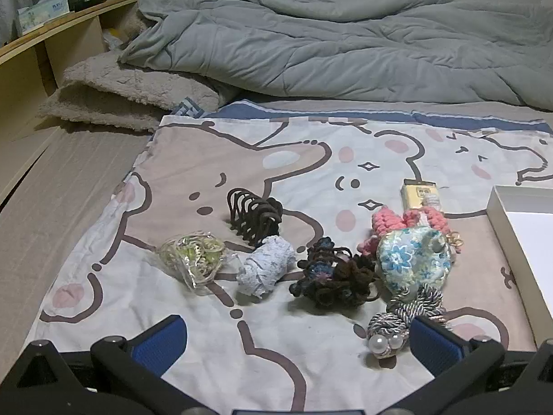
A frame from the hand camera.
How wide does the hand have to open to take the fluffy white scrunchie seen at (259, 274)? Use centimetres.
It's about 4.2 centimetres across.
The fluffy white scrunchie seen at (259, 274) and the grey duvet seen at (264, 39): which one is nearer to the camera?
The fluffy white scrunchie is closer to the camera.
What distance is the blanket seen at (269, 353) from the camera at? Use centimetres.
The camera is 33.2 centimetres from the blanket seen at (269, 353).
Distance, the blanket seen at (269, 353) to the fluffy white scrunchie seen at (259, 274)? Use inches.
Best guess: 3.4 inches.
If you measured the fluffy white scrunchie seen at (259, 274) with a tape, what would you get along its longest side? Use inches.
Around 3.1 inches long.
